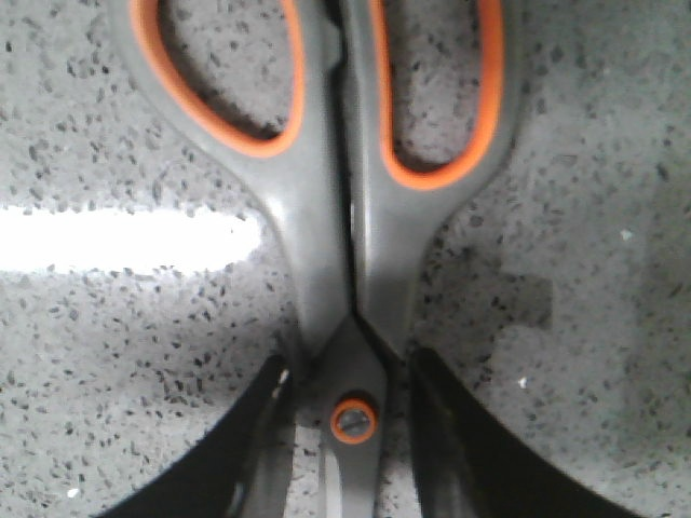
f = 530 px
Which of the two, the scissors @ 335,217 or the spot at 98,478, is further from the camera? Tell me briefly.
Looks like the spot at 98,478.
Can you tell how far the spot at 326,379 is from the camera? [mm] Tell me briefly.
That's 118 millimeters.
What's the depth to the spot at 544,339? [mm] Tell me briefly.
About 128 millimeters from the camera.
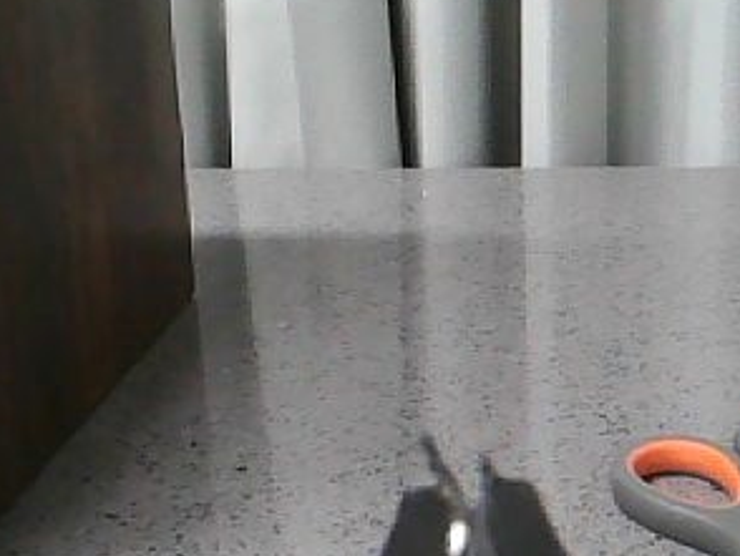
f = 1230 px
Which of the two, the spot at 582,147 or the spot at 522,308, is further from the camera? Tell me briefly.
Looks like the spot at 582,147.
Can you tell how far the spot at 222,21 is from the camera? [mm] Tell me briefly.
That's 785 millimeters.
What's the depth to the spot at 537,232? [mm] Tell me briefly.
About 626 millimeters from the camera.
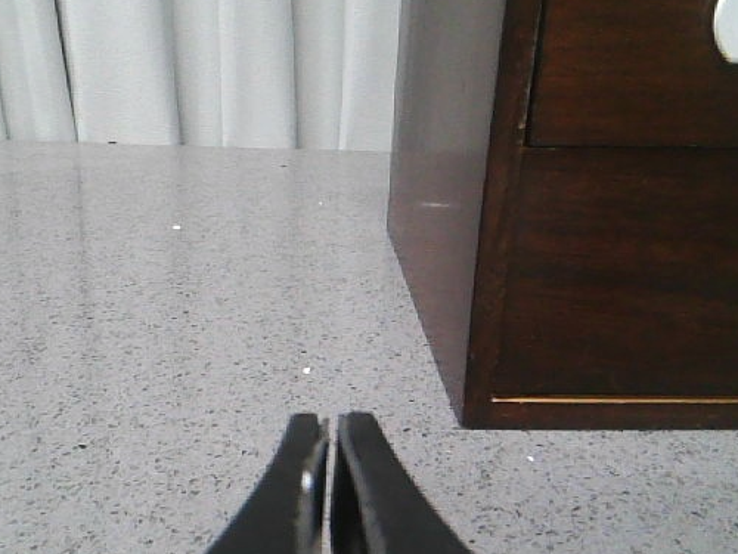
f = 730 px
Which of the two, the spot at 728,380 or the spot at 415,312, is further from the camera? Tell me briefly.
Looks like the spot at 415,312.
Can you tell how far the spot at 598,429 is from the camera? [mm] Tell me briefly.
That's 301 millimeters.
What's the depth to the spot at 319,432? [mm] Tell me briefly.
About 104 millimeters from the camera.
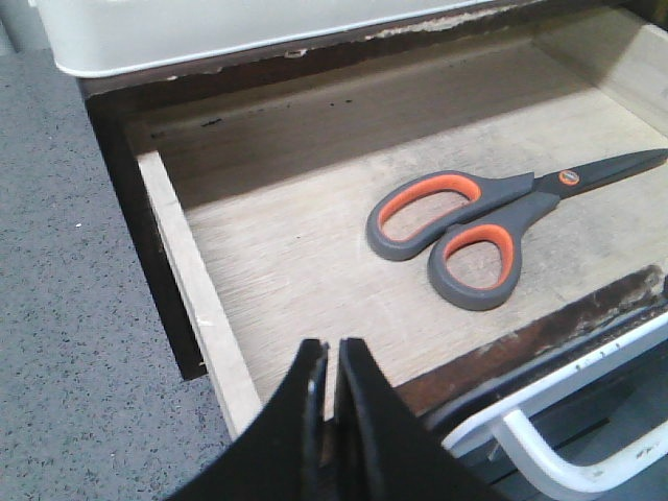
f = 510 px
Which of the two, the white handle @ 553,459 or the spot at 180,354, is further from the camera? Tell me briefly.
Looks like the spot at 180,354.
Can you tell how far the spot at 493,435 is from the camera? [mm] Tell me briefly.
That's 162 millimeters.
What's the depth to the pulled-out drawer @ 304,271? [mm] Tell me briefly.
About 245 millimeters from the camera.
